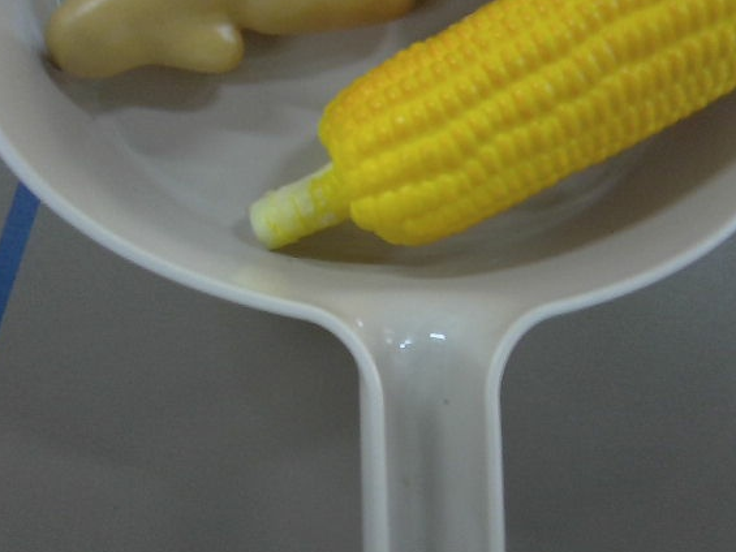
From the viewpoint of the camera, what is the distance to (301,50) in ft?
0.63

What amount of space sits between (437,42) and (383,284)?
0.204 feet

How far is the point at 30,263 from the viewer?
24.8 cm

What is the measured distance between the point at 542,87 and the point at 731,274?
0.19m

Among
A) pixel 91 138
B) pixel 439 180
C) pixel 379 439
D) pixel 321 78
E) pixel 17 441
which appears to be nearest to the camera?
pixel 379 439

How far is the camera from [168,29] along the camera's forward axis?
0.17 metres

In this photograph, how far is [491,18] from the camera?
14.5 centimetres

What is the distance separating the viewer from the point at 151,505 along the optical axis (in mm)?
238

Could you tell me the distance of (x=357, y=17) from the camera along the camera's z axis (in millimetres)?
181

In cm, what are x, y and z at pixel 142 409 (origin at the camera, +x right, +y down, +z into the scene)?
(-8.9, 5.3, 24.3)

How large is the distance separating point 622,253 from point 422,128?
5.8cm

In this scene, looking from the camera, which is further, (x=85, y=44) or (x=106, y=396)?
(x=106, y=396)

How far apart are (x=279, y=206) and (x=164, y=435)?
0.415 feet

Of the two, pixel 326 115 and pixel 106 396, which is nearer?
pixel 326 115

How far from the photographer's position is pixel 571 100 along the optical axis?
5.45 inches

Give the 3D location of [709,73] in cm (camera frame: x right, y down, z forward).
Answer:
(8.0, -4.8, 13.9)

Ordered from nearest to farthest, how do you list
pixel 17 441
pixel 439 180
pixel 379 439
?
pixel 379 439
pixel 439 180
pixel 17 441

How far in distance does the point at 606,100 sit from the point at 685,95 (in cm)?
2.1

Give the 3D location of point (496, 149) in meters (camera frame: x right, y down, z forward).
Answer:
(0.031, -0.030, 0.143)

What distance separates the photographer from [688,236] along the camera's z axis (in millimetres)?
139

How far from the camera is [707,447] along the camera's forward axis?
260 mm

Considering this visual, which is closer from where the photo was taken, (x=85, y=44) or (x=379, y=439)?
(x=379, y=439)

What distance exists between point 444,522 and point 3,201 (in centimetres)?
22.1
